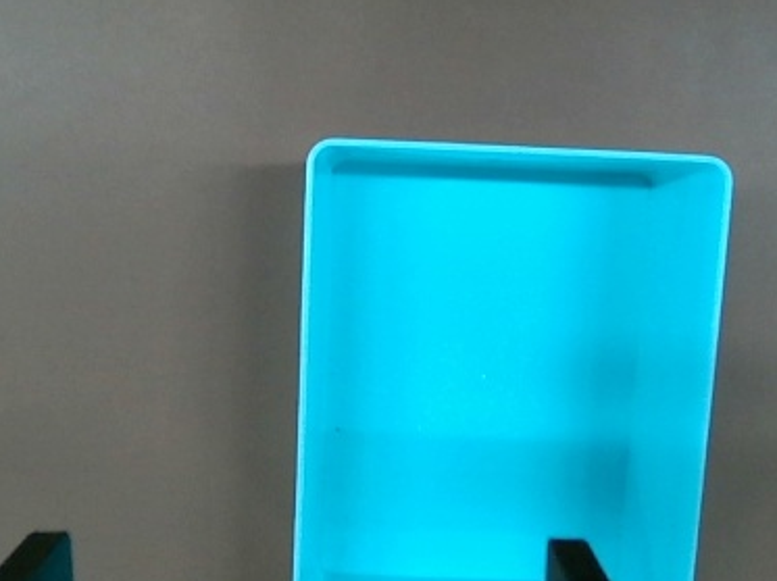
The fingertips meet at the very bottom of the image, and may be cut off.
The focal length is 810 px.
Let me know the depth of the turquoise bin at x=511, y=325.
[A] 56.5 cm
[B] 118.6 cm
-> A
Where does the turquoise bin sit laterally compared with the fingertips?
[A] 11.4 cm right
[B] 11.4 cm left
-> A
